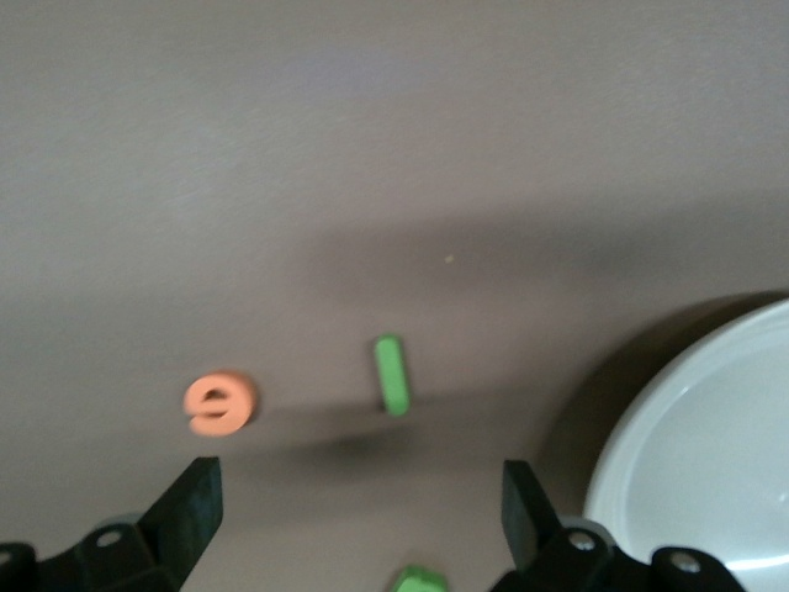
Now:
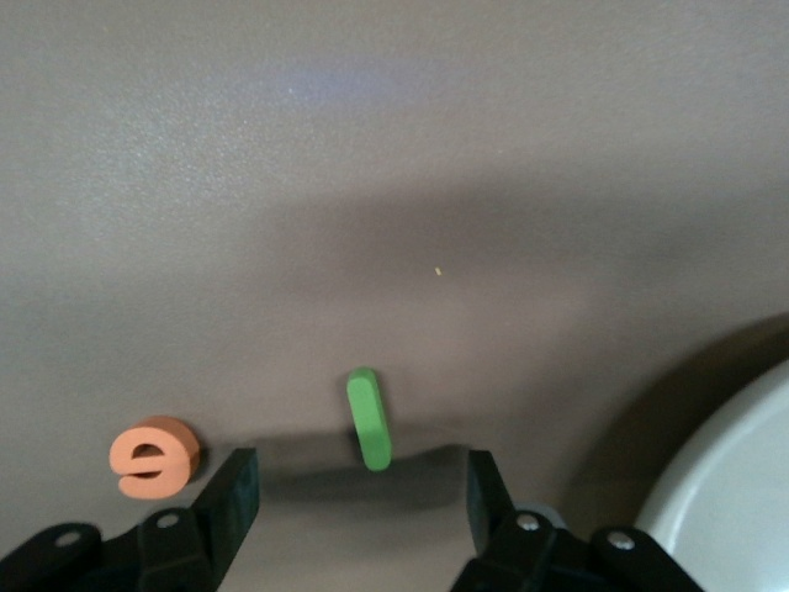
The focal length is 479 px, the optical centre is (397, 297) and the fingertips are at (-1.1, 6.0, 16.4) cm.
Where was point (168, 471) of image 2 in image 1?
[230, 413]
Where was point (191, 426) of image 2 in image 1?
[251, 376]
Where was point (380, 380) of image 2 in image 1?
[402, 344]
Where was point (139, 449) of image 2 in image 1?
[209, 394]
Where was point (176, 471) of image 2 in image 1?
[237, 413]
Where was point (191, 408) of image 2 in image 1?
[251, 363]
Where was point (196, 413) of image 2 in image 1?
[255, 367]
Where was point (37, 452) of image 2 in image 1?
[124, 397]
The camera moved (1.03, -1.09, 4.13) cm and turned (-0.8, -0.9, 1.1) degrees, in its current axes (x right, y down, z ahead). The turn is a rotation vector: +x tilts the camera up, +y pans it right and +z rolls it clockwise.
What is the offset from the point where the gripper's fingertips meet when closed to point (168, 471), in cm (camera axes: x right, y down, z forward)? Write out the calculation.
Match in image 1: (230, 413)
Lens distortion: small
Corrected for the turn = (230, 413) rotated by (0.8, 0.9, -1.1) degrees = (241, 408)
Parallax in x = 241 − 168 = 73 px
Pixels from centre = 241 − 397 = -156 px
Depth = (focal length × move right − pixels from centre × move ahead) / parallax = (479 × 1.03 − (-156) × 4.13) / 73 = (493.37 − (-644.28)) / 73 = 1137.65 / 73 = 15.6 cm
Right of the camera = (x − centre x) × depth / focal length = (168 − 397) × 15.6 / 479 = -7.5 cm
Down from the camera = (y − centre y) × depth / focal length = (471 − 297) × 15.6 / 479 = 5.7 cm
From the fingertips = (right, down, depth) − fingertips = (-7.5, 5.7, 15.6) − (-1.1, 6.0, 16.4) = (-6.4, -0.3, -0.8) cm
Between the fingers? no
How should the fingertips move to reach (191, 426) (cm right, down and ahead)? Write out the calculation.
Match in image 1: (251, 376)
Lens distortion: small
Corrected for the turn = (251, 376) rotated by (0.8, 0.9, -1.1) degrees = (261, 371)
Parallax in x = 261 − 191 = 70 px
Pixels from centre = 261 − 397 = -136 px
Depth = (focal length × move right − pixels from centre × move ahead) / parallax = (479 × 1.03 − (-136) × 4.13) / 70 = (493.37 − (-561.68)) / 70 = 1055.05 / 70 = 15.1 cm
Right of the camera = (x − centre x) × depth / focal length = (191 − 397) × 15.1 / 479 = -6.5 cm
Down from the camera = (y − centre y) × depth / focal length = (426 − 297) × 15.1 / 479 = 4.1 cm
From the fingertips = (right, down, depth) − fingertips = (-6.5, 4.1, 15.1) − (-1.1, 6.0, 16.4) = (-5.4, -1.9, -1.3) cm
Between the fingers? no
